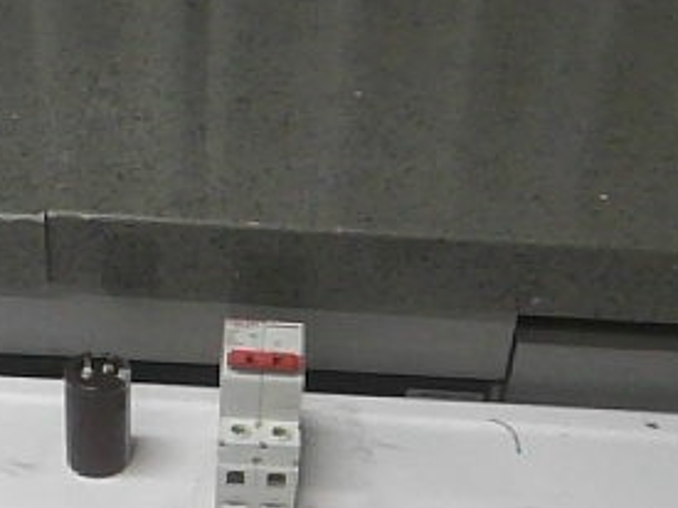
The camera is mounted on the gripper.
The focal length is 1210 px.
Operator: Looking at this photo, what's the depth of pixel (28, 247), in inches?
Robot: 22.0in or so.
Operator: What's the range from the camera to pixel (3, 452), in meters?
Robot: I'd say 0.550m.
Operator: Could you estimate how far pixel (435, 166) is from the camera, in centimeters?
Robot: Close to 63.3cm.
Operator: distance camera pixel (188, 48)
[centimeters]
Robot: Depth: 75.5cm.
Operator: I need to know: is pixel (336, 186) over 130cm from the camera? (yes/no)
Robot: No
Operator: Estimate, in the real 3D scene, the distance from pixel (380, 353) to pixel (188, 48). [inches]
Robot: About 9.9in.
